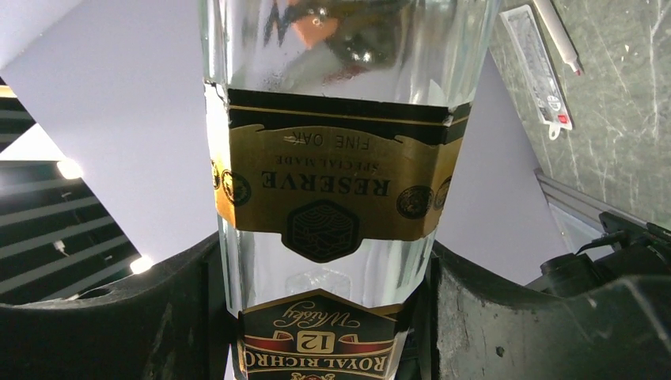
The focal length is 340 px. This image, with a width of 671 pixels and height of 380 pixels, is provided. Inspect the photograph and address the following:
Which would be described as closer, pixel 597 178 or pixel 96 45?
pixel 597 178

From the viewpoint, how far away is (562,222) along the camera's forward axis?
2.155ft

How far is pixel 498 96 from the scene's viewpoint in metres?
0.627

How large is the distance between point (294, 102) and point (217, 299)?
0.066 meters

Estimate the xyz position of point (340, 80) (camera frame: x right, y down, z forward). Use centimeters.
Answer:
(0.0, -2.2, 7.1)

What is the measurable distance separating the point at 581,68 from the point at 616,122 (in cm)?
7.0

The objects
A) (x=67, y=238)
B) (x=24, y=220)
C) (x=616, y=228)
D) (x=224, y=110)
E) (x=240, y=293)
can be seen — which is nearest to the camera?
(x=224, y=110)

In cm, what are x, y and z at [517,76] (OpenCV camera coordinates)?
(27.8, -17.7, 54.0)

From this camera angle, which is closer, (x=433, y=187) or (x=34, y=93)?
(x=433, y=187)

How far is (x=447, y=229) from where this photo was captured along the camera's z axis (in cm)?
70.6

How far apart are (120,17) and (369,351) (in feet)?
2.671

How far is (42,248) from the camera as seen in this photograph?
1782mm

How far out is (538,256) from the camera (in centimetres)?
71.3

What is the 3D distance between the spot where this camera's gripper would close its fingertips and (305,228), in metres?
0.064

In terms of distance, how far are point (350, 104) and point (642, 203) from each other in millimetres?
474

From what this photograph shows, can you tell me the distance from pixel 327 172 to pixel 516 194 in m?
0.694

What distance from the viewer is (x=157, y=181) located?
75.3 centimetres

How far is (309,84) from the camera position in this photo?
2.83 inches

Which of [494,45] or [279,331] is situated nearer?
[279,331]

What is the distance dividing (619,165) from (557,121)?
10.5 cm

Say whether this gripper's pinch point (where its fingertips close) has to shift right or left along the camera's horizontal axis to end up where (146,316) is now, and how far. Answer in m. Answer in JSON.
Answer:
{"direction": "left", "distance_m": 0.033}

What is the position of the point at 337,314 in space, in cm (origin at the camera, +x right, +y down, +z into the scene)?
(-0.1, 3.6, 9.7)

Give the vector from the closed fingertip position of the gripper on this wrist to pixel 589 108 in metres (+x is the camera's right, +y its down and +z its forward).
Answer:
(0.297, -0.113, 0.250)

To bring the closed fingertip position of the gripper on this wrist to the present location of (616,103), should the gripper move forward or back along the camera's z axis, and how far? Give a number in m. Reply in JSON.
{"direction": "forward", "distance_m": 0.202}

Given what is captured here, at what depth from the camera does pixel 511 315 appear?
5.1cm

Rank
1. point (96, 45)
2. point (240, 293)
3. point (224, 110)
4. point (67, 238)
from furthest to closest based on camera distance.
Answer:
point (67, 238), point (96, 45), point (240, 293), point (224, 110)

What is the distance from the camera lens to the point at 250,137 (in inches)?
3.02
